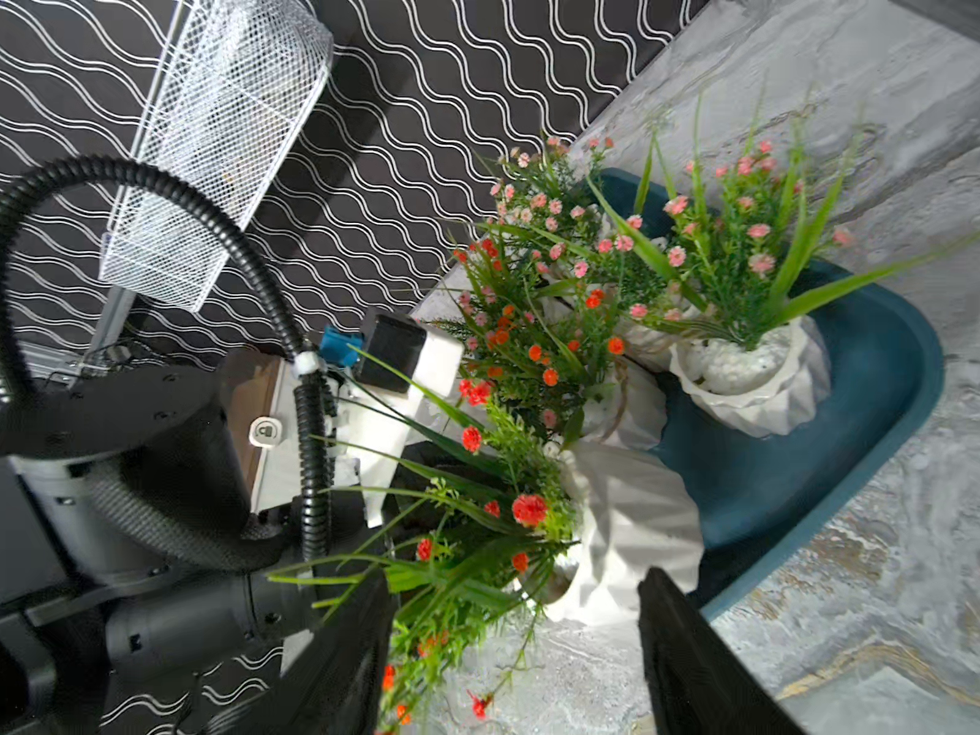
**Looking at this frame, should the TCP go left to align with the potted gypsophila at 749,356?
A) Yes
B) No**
B) No

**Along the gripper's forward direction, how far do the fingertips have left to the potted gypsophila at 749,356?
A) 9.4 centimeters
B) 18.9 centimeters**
B) 18.9 centimeters

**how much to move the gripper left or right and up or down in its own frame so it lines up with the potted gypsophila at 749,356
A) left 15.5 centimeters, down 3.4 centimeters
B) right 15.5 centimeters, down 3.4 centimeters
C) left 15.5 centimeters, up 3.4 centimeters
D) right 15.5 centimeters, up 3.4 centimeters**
B) right 15.5 centimeters, down 3.4 centimeters

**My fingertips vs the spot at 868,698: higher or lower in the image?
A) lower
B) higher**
B) higher

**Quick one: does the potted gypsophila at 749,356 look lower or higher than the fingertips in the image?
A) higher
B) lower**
A) higher

